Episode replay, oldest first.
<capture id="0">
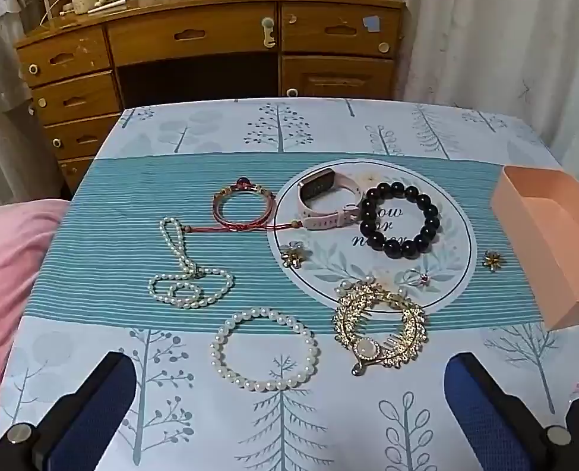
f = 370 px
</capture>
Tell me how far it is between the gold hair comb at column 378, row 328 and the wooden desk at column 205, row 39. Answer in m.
roughly 0.919 m
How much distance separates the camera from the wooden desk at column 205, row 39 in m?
It's roughly 0.887 m from the lens.
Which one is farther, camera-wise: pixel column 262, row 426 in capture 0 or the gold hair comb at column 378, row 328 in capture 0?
The gold hair comb at column 378, row 328 in capture 0.
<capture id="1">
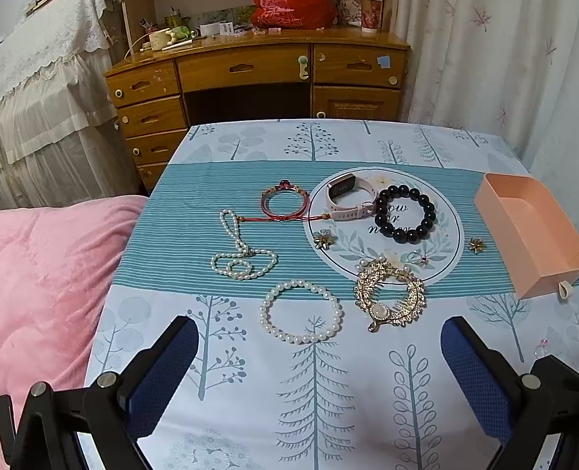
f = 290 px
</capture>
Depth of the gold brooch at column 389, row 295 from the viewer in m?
About 0.266 m.
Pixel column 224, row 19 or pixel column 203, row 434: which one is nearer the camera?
The closer one is pixel column 203, row 434.
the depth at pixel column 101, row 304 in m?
It's about 0.444 m away.
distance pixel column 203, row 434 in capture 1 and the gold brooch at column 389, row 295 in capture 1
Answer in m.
Somewhere around 0.218 m.
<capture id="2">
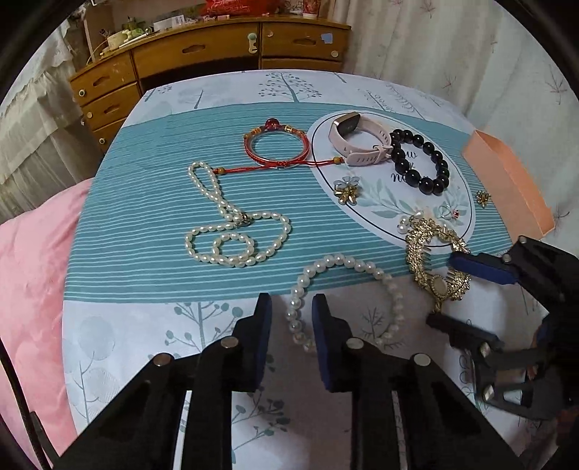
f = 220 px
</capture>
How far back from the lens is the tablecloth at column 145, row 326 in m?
0.114 m or so.
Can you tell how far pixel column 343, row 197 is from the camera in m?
Around 0.164 m.
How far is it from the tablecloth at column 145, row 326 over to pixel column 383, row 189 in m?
That's roughly 0.209 m.
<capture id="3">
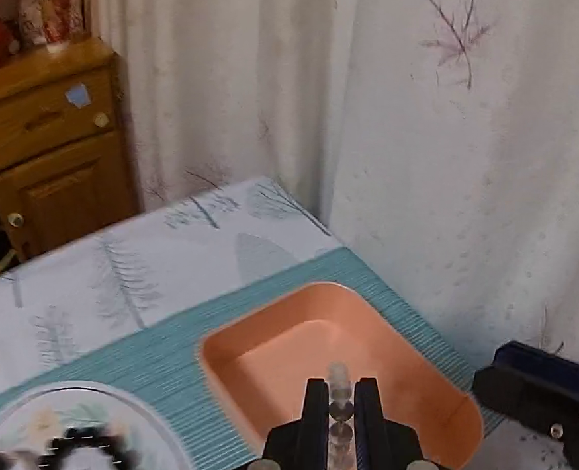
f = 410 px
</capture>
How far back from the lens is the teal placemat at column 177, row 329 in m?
It's roughly 0.321 m from the lens.
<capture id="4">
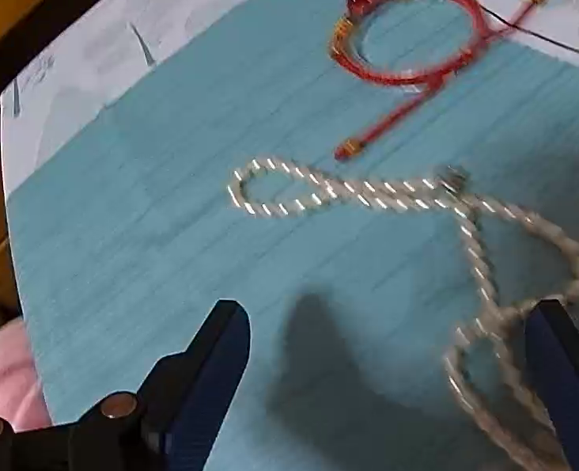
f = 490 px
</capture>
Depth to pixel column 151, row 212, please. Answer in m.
0.189 m or so.
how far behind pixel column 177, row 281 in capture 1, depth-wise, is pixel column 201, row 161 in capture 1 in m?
Roughly 0.144 m.
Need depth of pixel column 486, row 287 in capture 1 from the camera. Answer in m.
Pixel column 486, row 287 in capture 1 sits about 0.259 m away.
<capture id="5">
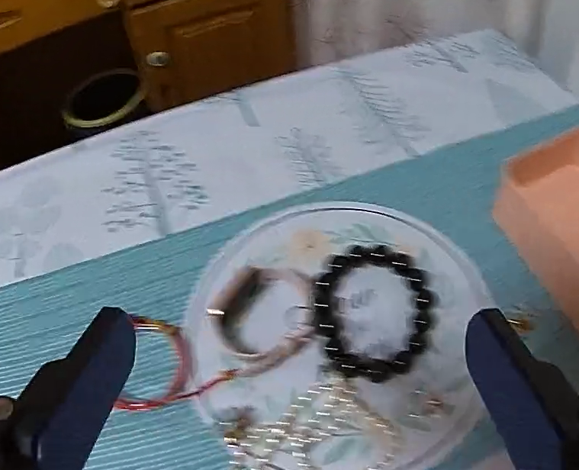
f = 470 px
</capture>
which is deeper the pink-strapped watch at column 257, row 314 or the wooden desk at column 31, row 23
The wooden desk, by depth.
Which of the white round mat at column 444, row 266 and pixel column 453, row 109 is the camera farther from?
The farther one is pixel column 453, row 109.
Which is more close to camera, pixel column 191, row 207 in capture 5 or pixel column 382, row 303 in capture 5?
Pixel column 382, row 303 in capture 5 is closer to the camera.
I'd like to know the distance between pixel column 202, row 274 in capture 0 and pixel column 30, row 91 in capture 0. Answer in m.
Roughly 1.108 m in a straight line.
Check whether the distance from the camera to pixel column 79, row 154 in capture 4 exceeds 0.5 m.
No
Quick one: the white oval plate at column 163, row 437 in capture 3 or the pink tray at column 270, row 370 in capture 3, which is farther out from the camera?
I think the pink tray.
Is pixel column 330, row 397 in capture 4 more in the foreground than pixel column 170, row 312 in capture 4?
Yes
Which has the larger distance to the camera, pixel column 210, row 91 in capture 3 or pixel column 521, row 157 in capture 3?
It's pixel column 210, row 91 in capture 3.
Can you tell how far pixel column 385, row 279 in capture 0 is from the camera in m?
About 0.297 m.
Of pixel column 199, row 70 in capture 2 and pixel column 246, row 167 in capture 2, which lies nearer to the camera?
Pixel column 246, row 167 in capture 2, by the look of it.
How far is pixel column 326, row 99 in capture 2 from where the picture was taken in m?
Close to 0.245 m.
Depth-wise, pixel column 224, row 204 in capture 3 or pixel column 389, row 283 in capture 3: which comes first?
The closer one is pixel column 389, row 283 in capture 3.
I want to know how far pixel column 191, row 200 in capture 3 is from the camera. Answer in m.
0.456 m from the camera.
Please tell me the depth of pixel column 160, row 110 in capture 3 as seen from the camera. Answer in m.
It's roughly 0.592 m from the lens.
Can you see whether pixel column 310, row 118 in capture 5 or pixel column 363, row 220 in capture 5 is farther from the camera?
Pixel column 310, row 118 in capture 5, I'd say.
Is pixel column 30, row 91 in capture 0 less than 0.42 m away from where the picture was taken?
No
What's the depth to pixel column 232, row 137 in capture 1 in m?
The camera is 0.480 m from pixel column 232, row 137 in capture 1.
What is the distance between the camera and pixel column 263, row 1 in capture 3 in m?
Maybe 0.412 m.
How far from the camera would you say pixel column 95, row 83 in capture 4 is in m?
The depth is 0.256 m.
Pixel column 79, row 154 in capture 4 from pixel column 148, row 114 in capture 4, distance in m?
The distance is about 0.045 m.
